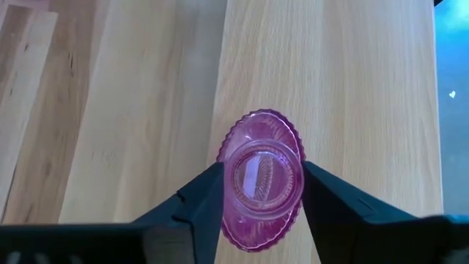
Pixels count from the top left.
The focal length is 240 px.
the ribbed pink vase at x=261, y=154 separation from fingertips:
0.9 cm
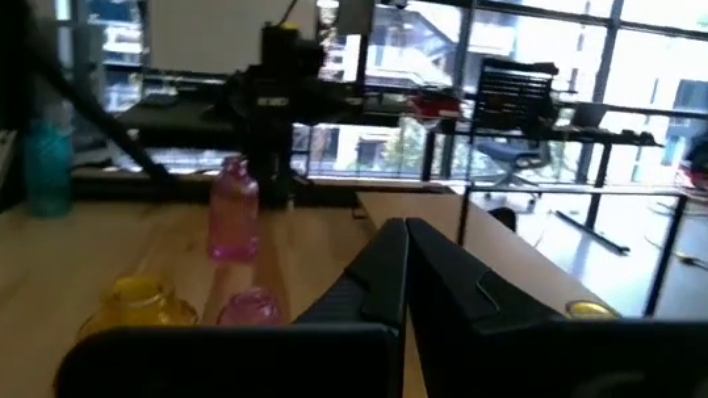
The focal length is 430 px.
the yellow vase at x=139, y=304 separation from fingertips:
24.0 cm
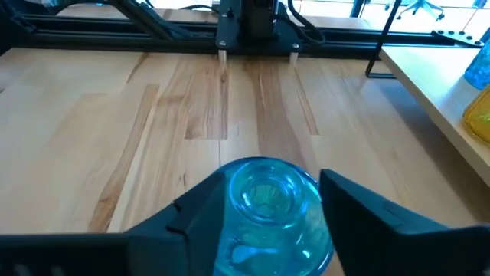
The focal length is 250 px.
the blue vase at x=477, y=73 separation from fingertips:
30.0 cm
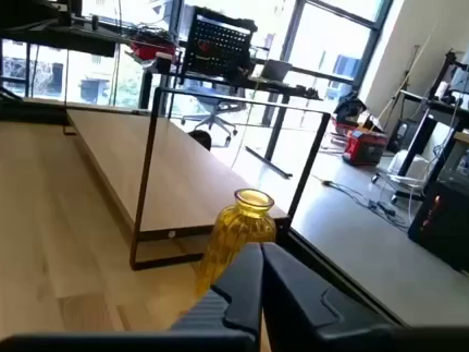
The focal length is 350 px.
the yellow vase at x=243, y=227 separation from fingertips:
19.6 cm
